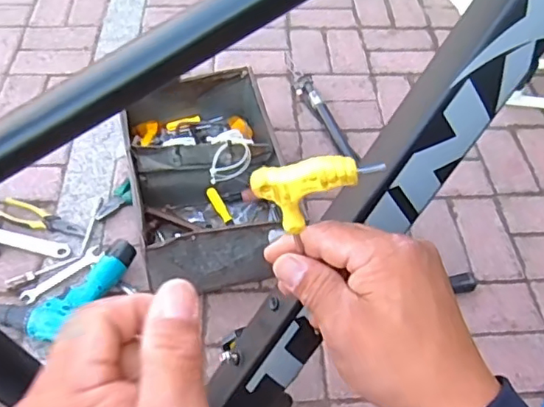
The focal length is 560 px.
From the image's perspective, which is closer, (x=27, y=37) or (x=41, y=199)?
(x=41, y=199)

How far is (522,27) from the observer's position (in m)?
0.345

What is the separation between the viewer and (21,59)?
1.354m

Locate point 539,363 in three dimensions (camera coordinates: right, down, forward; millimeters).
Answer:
(448, 268, 942)

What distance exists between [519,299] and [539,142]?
1.382ft

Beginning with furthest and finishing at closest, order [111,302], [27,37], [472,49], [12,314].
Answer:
[27,37] > [12,314] > [472,49] > [111,302]

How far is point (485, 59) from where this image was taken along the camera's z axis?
348 millimetres

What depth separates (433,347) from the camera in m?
0.281

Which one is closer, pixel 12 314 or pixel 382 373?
pixel 382 373

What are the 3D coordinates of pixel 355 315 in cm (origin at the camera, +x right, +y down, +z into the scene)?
(4.3, 5.7, 28.8)

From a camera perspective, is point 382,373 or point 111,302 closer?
point 111,302

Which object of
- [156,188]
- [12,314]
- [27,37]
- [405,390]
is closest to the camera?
[405,390]

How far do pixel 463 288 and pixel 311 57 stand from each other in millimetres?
699

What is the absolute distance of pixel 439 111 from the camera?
367 millimetres

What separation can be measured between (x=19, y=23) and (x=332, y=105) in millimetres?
830

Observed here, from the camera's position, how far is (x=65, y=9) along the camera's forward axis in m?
1.465

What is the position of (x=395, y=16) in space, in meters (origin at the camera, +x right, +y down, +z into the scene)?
(0.338, -0.513, 1.500)

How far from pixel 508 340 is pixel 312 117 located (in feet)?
1.996

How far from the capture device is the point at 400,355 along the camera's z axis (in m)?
0.281

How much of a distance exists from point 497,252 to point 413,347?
867 mm

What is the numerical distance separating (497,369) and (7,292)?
839 millimetres

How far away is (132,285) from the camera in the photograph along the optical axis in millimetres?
1009

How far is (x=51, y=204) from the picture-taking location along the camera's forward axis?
1105mm
